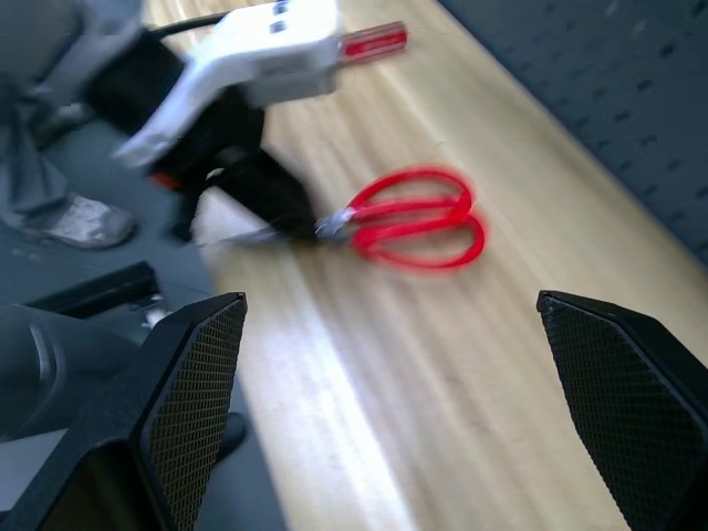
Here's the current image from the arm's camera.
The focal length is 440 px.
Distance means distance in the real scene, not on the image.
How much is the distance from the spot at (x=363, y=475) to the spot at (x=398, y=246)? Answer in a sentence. The direct distance between the spot at (x=363, y=475) and the spot at (x=398, y=246) works out to 0.133 meters.
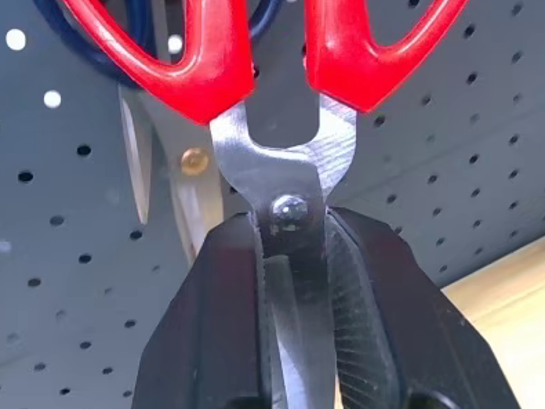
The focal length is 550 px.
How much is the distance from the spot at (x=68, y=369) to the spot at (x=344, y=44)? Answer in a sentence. The direct distance between the spot at (x=68, y=369) and the spot at (x=344, y=44) works out to 0.237 meters.
